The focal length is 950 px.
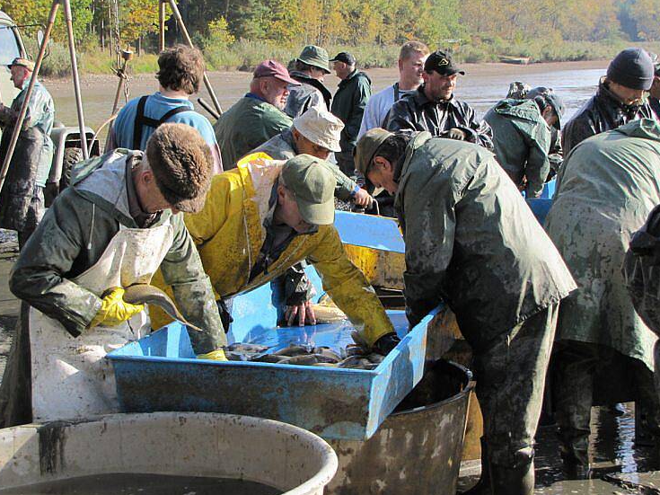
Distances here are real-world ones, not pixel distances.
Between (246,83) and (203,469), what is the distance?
3294 cm

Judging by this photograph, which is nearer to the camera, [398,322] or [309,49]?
[398,322]

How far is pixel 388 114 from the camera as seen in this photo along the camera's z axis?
22.6ft

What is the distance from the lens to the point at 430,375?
457cm

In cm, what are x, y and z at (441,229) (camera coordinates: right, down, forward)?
(48, -8, 411)

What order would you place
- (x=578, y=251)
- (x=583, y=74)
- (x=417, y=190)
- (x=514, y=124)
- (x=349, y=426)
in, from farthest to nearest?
(x=583, y=74), (x=514, y=124), (x=578, y=251), (x=417, y=190), (x=349, y=426)

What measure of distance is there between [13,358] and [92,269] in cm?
55

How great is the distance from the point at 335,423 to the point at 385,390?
22cm

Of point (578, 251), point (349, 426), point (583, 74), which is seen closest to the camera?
point (349, 426)

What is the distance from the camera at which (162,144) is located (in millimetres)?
3374

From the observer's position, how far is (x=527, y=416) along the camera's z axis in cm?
433

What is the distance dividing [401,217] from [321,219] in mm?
413

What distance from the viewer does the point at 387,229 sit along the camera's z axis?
20.5ft

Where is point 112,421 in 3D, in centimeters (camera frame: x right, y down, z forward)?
(-80, 64, 349)

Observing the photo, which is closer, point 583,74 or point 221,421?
point 221,421

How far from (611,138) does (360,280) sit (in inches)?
63.9

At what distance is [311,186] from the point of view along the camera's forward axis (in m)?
4.15

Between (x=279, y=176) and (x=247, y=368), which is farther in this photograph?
(x=279, y=176)

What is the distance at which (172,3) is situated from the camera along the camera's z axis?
800cm

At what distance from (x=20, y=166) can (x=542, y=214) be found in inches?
223

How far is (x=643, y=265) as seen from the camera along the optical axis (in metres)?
4.43

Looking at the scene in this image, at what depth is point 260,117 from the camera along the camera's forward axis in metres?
6.55

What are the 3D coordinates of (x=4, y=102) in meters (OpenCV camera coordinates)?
(-4.07, -1.81, 11.80)
